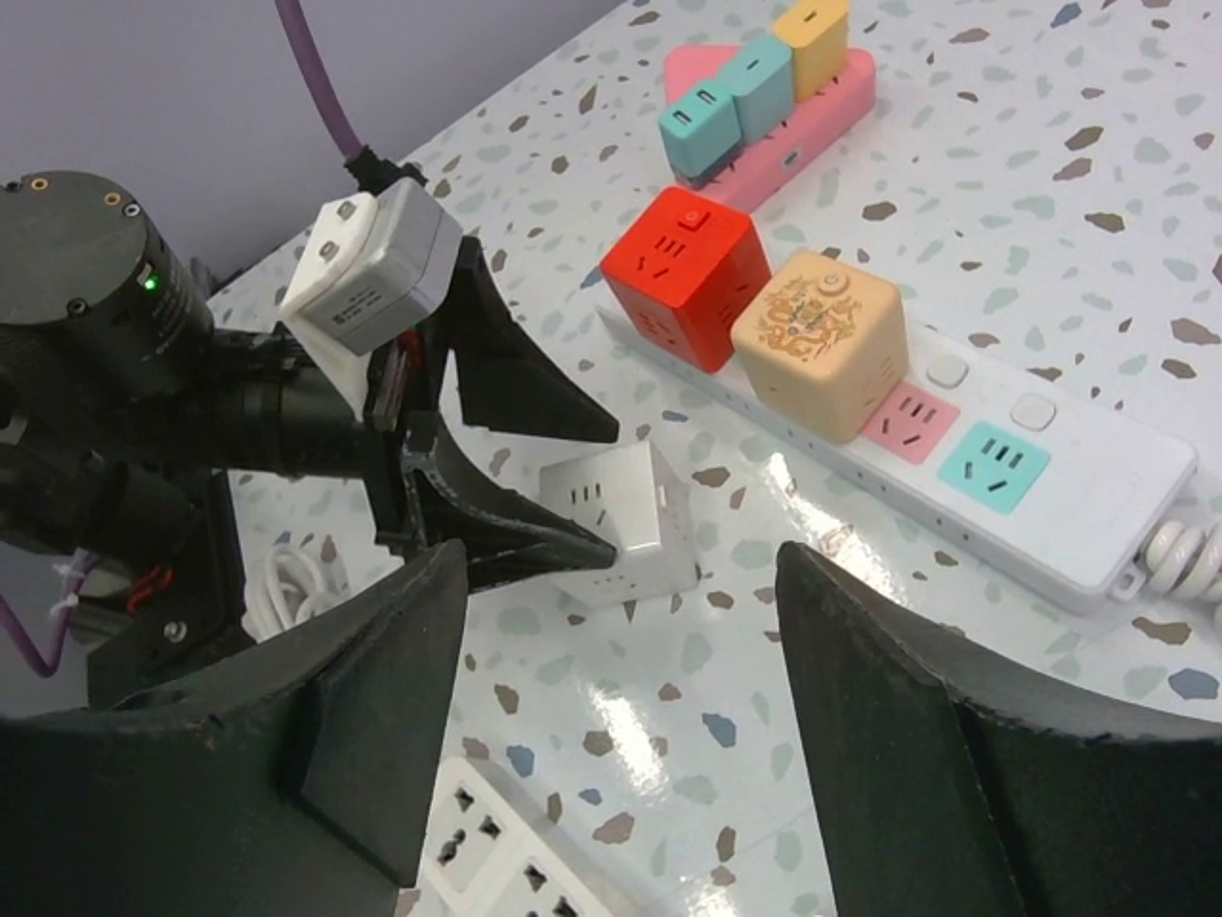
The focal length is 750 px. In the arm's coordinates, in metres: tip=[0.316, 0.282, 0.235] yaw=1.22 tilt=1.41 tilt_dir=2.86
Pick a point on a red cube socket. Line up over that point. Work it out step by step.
Red cube socket: at (684, 268)
Where the gripper would land: (804, 744)
Offset right in the picture ≈ -0.018 m
Offset up in the picture ≈ 0.200 m
Picture right, in the arm's axes = (cos(yaw), sin(yaw)) = (cos(1.22), sin(1.22)) = (0.344, 0.939)
Picture up, in the arm's axes = (-sin(yaw), cos(yaw)) = (-0.939, 0.344)
Move = offset right × picture right + offset up × picture up = -0.018 × (0.344, 0.939) + 0.200 × (-0.939, 0.344) = (-0.194, 0.052) m
Goal = tip + move = (0.316, 0.282) + (-0.194, 0.052) = (0.122, 0.334) m
Length of the move = √((-0.194)² + 0.052²) = 0.201 m
Lined up already (within 0.02 m)? 0.201 ≥ 0.02, so no
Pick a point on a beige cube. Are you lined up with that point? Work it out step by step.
Beige cube: at (821, 339)
Where the gripper would land: (804, 744)
Offset right in the picture ≈ 0.039 m
Offset up in the picture ≈ 0.142 m
Picture right, in the arm's axes = (cos(yaw), sin(yaw)) = (cos(1.22), sin(1.22)) = (0.344, 0.939)
Picture up, in the arm's axes = (-sin(yaw), cos(yaw)) = (-0.939, 0.344)
Move = offset right × picture right + offset up × picture up = 0.039 × (0.344, 0.939) + 0.142 × (-0.939, 0.344) = (-0.120, 0.085) m
Goal = tip + move = (0.316, 0.282) + (-0.120, 0.085) = (0.196, 0.367) m
Length of the move = √((-0.120)² + 0.085²) = 0.147 m
Lined up (within 0.02 m)? 0.147 ≥ 0.02, so no
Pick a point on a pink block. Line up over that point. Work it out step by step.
Pink block: at (825, 115)
Where the gripper would land: (804, 744)
Offset right in the picture ≈ 0.060 m
Offset up in the picture ≈ 0.352 m
Picture right, in the arm's axes = (cos(yaw), sin(yaw)) = (cos(1.22), sin(1.22)) = (0.344, 0.939)
Picture up, in the arm's axes = (-sin(yaw), cos(yaw)) = (-0.939, 0.344)
Move = offset right × picture right + offset up × picture up = 0.060 × (0.344, 0.939) + 0.352 × (-0.939, 0.344) = (-0.310, 0.177) m
Goal = tip + move = (0.316, 0.282) + (-0.310, 0.177) = (0.006, 0.459) m
Length of the move = √((-0.310)² + 0.177²) = 0.357 m
Lined up already (within 0.02 m)? 0.357 ≥ 0.02, so no
